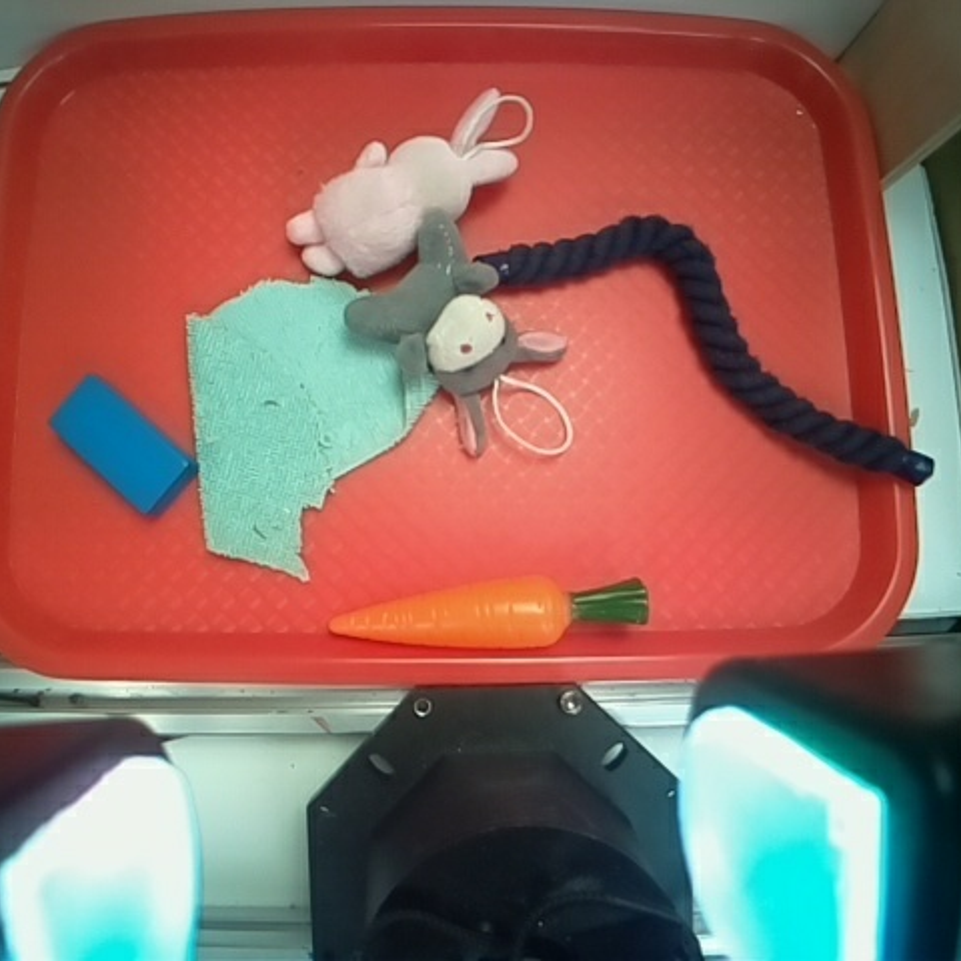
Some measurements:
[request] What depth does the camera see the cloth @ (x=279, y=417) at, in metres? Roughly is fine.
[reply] The depth is 0.28 m.
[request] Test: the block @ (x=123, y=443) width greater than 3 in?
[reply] No
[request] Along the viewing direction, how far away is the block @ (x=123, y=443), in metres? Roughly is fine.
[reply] 0.27 m or so.
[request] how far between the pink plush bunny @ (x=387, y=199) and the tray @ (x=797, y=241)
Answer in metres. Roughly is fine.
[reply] It's about 0.19 m.
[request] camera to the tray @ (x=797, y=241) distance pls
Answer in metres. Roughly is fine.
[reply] Its depth is about 0.29 m.
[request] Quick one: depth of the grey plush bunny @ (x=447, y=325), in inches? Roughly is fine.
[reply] Roughly 10 in from the viewpoint.
